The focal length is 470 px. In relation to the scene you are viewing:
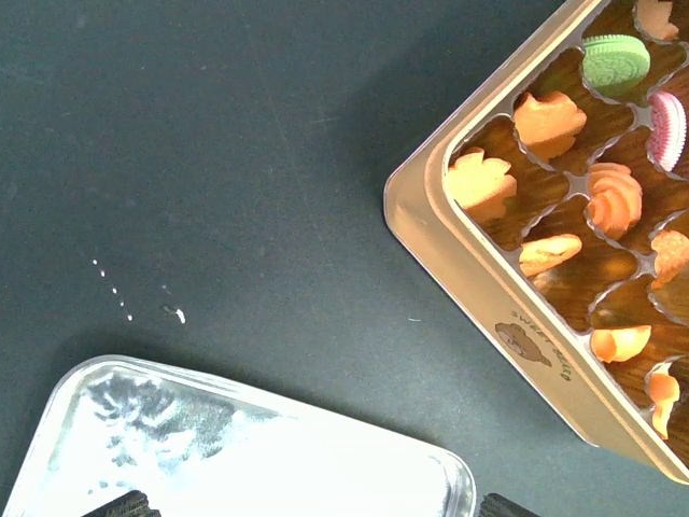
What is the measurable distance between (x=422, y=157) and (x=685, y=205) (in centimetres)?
11.6

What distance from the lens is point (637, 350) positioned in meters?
0.205

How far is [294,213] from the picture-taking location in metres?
0.208

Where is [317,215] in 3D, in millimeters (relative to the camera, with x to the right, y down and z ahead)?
(-13, -19, 211)

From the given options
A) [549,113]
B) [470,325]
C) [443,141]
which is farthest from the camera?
[470,325]

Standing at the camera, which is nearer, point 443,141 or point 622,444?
point 443,141

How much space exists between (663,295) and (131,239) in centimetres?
23.4

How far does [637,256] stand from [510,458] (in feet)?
0.366

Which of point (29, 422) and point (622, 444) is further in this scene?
point (622, 444)

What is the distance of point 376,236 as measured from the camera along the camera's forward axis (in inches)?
8.60

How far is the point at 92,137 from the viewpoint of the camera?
0.610ft

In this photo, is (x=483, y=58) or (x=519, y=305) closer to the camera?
(x=519, y=305)

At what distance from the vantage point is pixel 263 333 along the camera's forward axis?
0.659ft

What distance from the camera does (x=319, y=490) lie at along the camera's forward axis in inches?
7.94

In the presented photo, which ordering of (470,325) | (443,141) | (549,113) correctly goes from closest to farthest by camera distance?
(443,141), (549,113), (470,325)

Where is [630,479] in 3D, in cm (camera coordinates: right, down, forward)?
(14.9, 11.5, 25.0)

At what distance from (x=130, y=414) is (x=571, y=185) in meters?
0.194

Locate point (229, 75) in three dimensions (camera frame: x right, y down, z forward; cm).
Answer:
(-5.1, -8.1, 20.4)

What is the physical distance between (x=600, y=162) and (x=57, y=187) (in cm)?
23.1

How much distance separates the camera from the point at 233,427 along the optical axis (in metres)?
0.192

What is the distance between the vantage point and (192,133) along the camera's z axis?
19.8 centimetres

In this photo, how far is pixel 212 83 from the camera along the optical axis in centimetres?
20.2

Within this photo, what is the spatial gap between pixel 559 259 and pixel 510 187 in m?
0.035
